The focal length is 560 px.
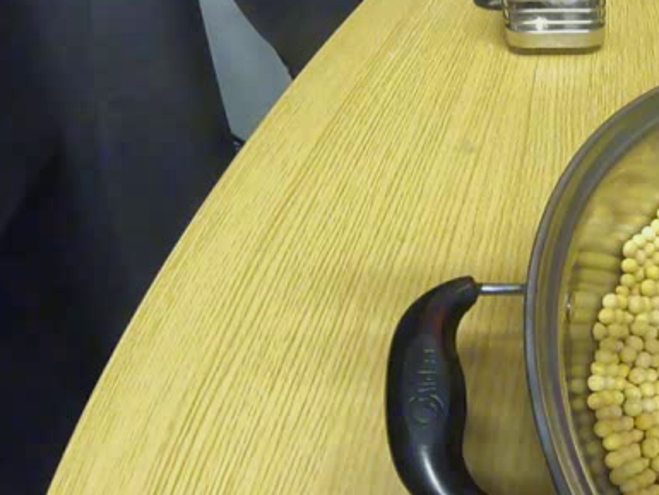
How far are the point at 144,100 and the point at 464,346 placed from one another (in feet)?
1.750

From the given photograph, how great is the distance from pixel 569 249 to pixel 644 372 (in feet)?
0.179

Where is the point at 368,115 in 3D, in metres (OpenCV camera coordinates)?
(0.020, -0.084, 0.297)

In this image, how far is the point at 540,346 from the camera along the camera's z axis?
122mm

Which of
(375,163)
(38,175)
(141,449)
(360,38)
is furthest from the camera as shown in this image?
(38,175)

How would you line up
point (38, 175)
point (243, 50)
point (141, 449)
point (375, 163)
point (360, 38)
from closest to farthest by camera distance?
1. point (141, 449)
2. point (375, 163)
3. point (360, 38)
4. point (38, 175)
5. point (243, 50)

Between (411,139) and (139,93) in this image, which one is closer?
(411,139)

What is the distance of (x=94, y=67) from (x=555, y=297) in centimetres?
56.4

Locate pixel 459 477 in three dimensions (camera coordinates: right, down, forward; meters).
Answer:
(0.028, 0.061, 0.113)

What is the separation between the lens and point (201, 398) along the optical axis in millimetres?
200

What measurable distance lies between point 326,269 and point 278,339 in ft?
0.132

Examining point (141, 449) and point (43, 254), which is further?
point (43, 254)

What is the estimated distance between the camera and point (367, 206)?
248mm

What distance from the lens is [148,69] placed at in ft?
1.883

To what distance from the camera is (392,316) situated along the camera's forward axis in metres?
0.202

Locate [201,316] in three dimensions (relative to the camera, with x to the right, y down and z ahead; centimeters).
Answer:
(-5.7, 3.3, 23.0)

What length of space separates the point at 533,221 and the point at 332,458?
13.4 cm

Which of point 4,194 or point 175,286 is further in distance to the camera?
point 4,194

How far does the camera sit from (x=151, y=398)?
0.206m

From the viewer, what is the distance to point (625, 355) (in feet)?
0.488

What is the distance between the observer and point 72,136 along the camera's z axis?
53.6 centimetres

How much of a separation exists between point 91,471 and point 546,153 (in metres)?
0.260

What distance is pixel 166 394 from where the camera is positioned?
0.673 feet
